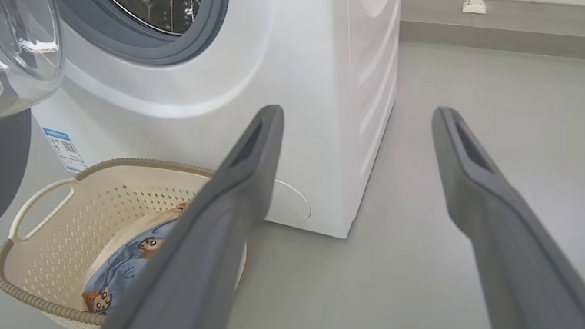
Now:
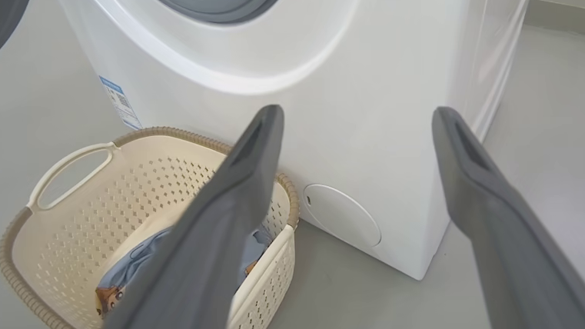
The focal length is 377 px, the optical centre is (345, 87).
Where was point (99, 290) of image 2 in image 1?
[85, 294]
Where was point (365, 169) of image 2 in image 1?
[290, 156]
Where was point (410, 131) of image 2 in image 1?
[315, 120]
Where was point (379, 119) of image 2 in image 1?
[294, 116]
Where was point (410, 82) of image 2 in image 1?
[309, 87]
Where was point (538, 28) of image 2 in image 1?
[419, 43]
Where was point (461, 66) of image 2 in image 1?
[339, 72]
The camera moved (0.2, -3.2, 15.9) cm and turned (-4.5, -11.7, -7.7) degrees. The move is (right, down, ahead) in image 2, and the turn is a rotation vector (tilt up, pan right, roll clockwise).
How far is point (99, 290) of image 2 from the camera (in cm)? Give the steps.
Same point in image 1: (85, 294)
Lens distortion: too large to triangulate
Depth ≈ 40.2 cm
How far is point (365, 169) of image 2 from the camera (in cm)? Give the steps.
Same point in image 1: (290, 156)
Lens distortion: small
Corrected for the turn = (290, 156) rotated by (4.5, 11.7, 7.7) degrees = (361, 123)
Shift in y = 123 - 169 = -46 px
Pixels from centre = 123 - 87 = 36 px
Depth = (focal length · move down - pixels from centre · move ahead) / shift = (377 · (-3.2) - 36 · 15.9) / (-46) = (-1206.4 - 572.4) / (-46) = -1778.8 / (-46) = 38.7 cm
